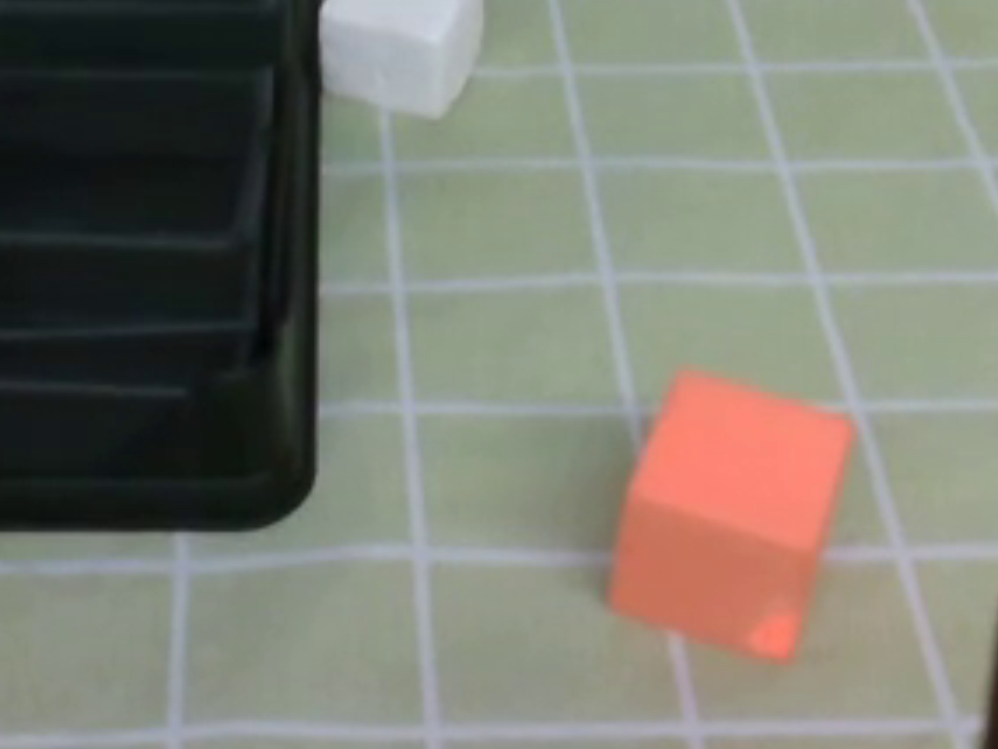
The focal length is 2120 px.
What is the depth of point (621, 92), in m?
0.58
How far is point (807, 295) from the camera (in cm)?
52.0
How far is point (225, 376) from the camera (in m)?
0.44
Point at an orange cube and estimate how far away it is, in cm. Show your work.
Position in the image: (733, 512)
Edge pixels: (694, 637), (760, 394)
Size in pixels = √((760 − 694)² + (637 − 394)²) = 252 px
Physical size ≈ 5.2 cm
Distance from the camera = focal length × physical size / size in pixels = 2120 × 5.2 / 252 = 43.7 cm
